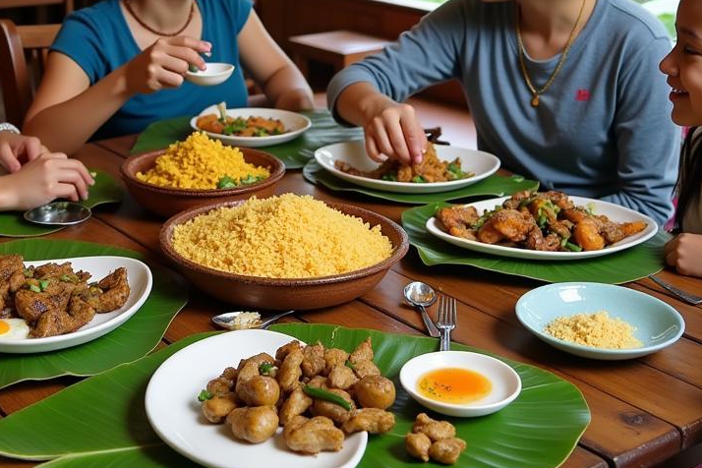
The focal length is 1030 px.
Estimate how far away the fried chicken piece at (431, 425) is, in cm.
100.4
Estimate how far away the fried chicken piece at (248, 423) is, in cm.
99.9
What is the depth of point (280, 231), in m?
1.373
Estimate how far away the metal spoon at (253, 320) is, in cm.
130.7
